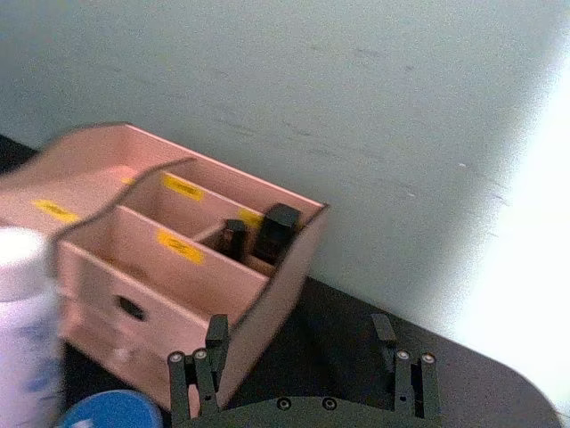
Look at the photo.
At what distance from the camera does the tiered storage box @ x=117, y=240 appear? About 33.5cm.
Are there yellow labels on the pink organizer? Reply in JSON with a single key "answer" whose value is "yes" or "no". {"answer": "yes"}
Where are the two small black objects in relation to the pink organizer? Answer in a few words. inside one of its compartments
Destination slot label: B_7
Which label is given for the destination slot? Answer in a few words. B_7
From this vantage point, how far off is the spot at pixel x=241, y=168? About 48.9cm.
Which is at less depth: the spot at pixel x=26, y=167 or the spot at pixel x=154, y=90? The spot at pixel x=26, y=167.
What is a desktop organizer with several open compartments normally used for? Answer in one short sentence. It is used to store and sort small items.
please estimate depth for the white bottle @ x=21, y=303 About 18.4cm.
